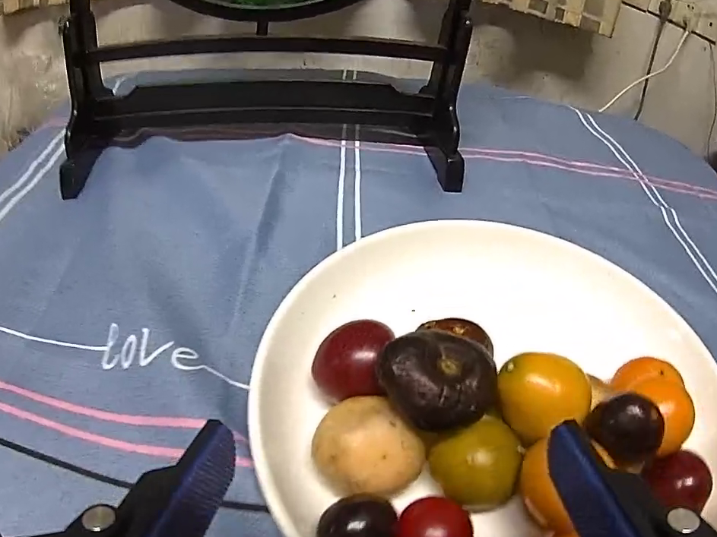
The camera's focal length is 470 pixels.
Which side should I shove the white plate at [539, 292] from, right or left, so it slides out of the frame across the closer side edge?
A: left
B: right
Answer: A: left
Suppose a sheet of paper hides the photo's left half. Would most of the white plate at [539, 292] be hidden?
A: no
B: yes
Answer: A: no
